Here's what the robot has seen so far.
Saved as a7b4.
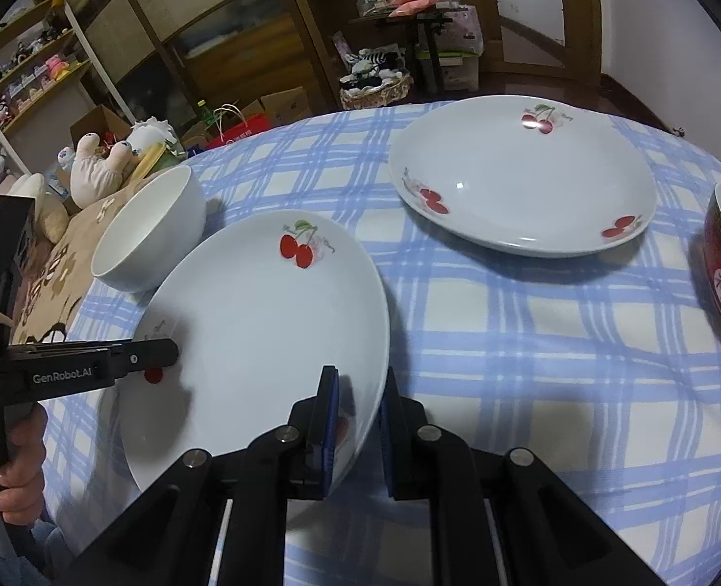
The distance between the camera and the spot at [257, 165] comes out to 27.6 cm.
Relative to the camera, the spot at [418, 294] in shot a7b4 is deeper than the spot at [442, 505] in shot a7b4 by 9.4 cm.
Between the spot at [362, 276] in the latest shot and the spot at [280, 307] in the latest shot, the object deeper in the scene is the spot at [280, 307] in the latest shot.
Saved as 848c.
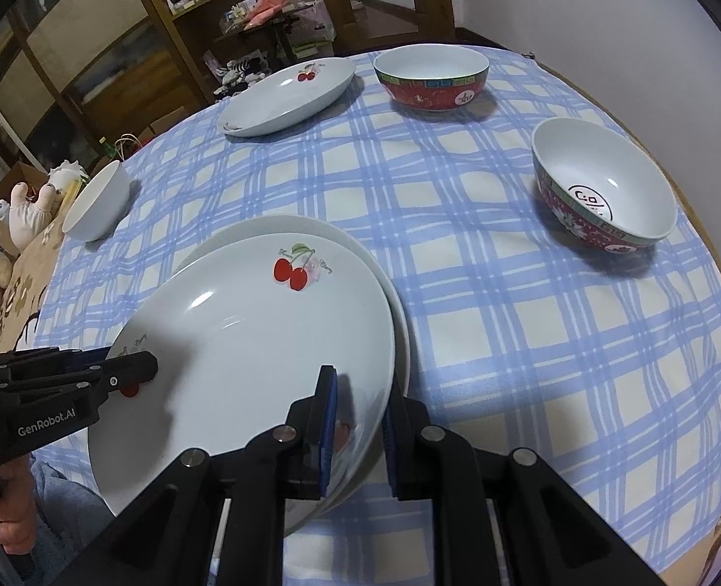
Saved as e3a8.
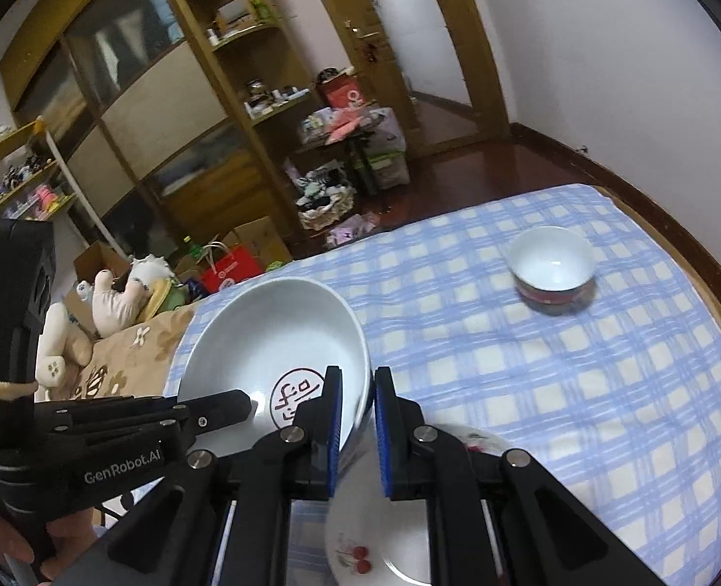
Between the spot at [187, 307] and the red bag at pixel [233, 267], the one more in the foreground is the spot at [187, 307].
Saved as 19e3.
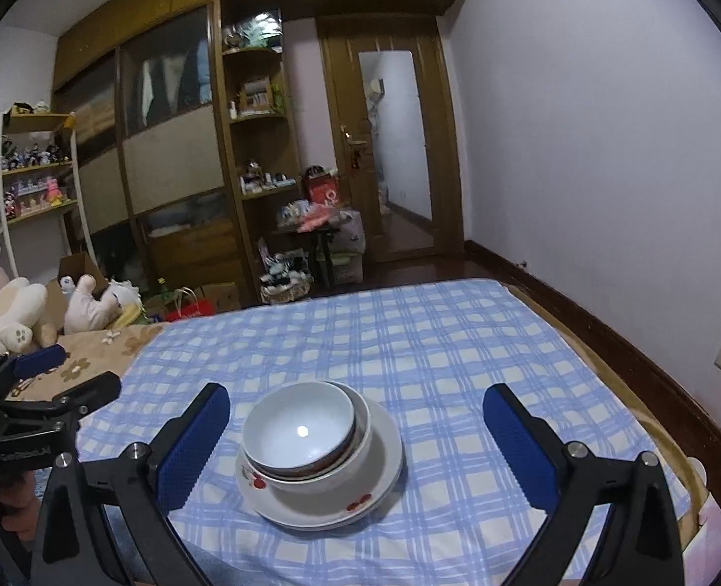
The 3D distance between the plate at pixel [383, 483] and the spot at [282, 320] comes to 45.6 cm.
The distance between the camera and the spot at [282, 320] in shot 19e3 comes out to 64.7 cm.
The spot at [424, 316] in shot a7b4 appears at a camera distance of 13.7 cm.
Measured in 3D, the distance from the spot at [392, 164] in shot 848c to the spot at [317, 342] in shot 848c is 14.7 cm.
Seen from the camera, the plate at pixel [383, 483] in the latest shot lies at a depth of 25.4 cm.
